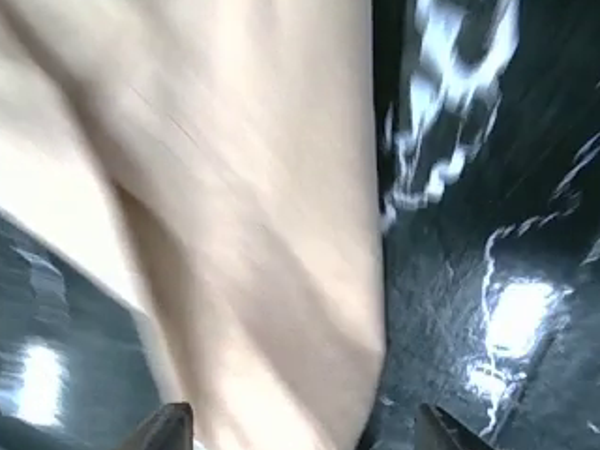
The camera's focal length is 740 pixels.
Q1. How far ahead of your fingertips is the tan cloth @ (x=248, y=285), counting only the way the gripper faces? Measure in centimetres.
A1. 6.5 cm

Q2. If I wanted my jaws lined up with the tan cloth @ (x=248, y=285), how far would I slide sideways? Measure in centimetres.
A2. Left by 1.6 cm

